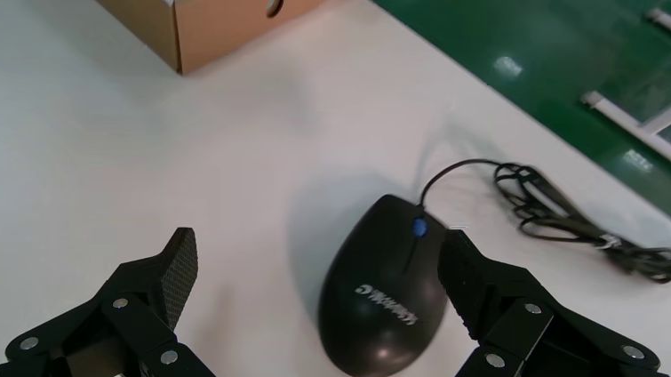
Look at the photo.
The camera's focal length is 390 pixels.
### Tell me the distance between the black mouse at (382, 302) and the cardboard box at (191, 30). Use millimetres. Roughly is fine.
Roughly 215 millimeters

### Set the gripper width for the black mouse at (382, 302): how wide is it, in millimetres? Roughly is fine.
Roughly 61 millimeters

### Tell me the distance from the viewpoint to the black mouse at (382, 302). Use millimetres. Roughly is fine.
Roughly 185 millimeters

